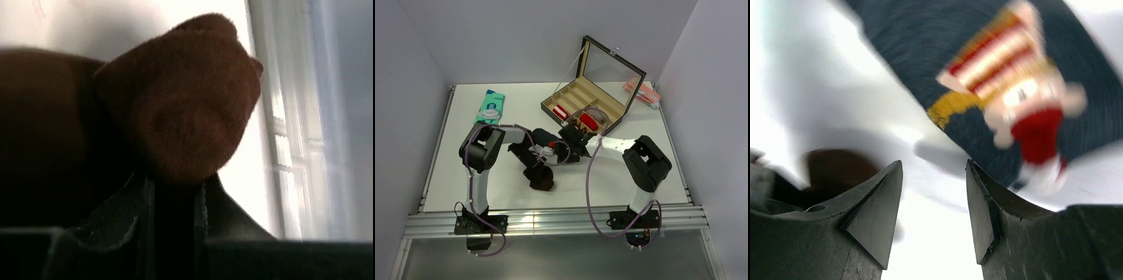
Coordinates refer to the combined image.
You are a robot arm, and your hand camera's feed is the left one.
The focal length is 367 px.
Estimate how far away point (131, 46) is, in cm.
15.1
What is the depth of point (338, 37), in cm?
29.9
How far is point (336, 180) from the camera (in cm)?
28.9
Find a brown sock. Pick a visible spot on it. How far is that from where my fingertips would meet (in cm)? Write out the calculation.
Where the fingertips would meet: at (182, 165), depth ≈ 14.9 cm
Brown sock: at (180, 106), depth ≈ 10.4 cm
Ahead = object depth − fingertip depth = 10.4 − 14.9 = -4.5 cm
Right of the fingertips ≈ 0.1 cm
Down from the fingertips ≈ -2.2 cm
Total distance = √(ahead² + right² + down²) = √((-4.5)² + 0.1² + (-2.2)²) = 5.0 cm
